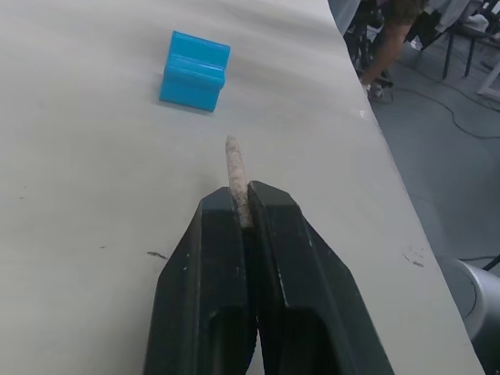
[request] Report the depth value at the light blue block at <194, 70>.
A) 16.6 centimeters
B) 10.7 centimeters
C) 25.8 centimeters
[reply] A
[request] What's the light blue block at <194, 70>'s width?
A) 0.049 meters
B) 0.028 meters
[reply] B
